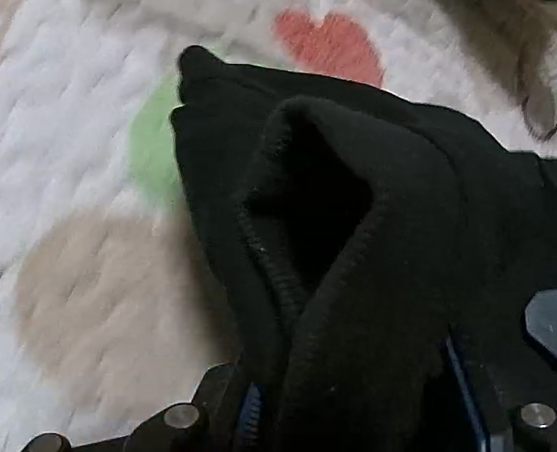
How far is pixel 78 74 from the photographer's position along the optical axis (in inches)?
7.21

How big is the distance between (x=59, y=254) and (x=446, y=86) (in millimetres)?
323

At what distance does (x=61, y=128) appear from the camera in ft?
0.571

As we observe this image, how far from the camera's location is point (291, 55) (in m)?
0.258

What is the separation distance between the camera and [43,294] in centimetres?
15.4

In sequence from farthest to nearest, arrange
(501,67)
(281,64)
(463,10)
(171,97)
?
(501,67), (463,10), (281,64), (171,97)

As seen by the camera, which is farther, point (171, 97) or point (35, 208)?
point (171, 97)

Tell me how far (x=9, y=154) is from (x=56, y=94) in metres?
0.033

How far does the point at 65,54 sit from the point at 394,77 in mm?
224

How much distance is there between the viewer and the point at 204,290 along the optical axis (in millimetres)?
188

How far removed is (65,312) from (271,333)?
84 millimetres

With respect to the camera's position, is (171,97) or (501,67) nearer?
(171,97)

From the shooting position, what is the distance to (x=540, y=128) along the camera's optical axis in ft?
1.513

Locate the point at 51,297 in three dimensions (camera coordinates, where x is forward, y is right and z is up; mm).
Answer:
(155, -82, -26)

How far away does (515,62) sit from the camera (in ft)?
1.404

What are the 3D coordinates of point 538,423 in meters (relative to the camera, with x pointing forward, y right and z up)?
(0.078, 0.050, -0.040)

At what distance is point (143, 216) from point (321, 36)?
6.59 inches

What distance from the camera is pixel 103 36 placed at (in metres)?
0.194

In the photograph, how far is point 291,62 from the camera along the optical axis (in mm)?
256

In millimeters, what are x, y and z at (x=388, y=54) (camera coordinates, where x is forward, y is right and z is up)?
(320, 77, 124)

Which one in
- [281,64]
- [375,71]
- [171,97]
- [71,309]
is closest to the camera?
[71,309]

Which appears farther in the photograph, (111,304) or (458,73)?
(458,73)

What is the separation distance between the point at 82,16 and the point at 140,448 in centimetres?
18.8
